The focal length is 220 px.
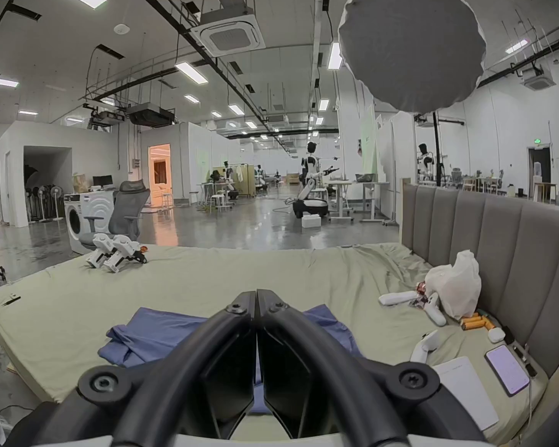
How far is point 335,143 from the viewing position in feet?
22.48

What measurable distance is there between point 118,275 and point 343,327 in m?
0.99

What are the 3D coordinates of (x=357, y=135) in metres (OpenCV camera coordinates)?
(2.205, -2.368, 5.454)

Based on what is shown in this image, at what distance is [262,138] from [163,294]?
7417mm

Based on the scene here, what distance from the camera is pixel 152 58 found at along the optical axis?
460.3cm

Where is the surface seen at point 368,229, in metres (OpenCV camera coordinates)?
(1.430, 0.116, 3.360)

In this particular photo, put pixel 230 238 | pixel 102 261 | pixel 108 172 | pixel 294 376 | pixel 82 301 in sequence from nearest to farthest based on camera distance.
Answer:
pixel 294 376 → pixel 82 301 → pixel 102 261 → pixel 230 238 → pixel 108 172

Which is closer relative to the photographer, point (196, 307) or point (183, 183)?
point (196, 307)

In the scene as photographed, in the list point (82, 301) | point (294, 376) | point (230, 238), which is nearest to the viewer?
point (294, 376)

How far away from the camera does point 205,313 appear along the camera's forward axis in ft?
2.13

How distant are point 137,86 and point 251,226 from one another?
669.4 cm

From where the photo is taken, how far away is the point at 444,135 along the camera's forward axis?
5.99m

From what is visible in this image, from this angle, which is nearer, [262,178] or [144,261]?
[144,261]

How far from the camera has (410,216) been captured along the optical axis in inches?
40.63

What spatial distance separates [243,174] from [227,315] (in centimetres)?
745.1

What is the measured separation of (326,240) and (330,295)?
228.4 cm

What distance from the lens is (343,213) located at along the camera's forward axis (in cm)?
445.8

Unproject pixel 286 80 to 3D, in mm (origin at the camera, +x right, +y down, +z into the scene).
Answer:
(334, -5220, 6857)

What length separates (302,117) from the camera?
721.3 cm

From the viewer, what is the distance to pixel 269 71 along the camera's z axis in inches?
255.00

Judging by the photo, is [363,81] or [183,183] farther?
[183,183]

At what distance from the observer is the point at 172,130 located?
259.38 inches

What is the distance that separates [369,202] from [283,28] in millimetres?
5223
